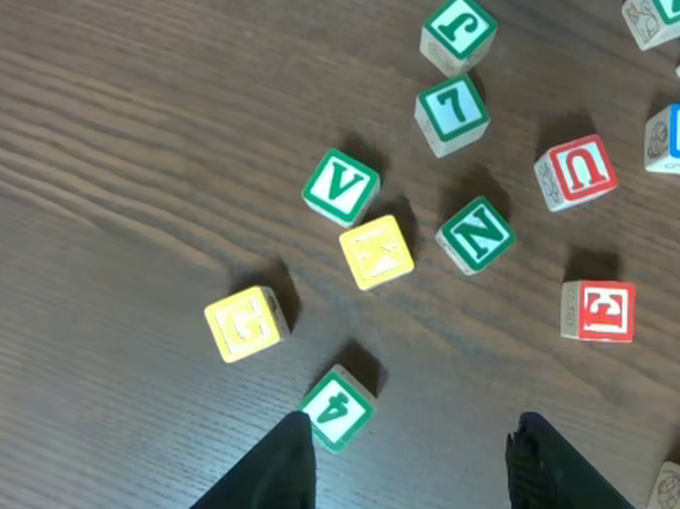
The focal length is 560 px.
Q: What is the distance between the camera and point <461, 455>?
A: 29.7 cm
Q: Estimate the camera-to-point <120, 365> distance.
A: 31.8 cm
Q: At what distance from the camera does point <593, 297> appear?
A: 26.8 cm
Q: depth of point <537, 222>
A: 30.4 cm
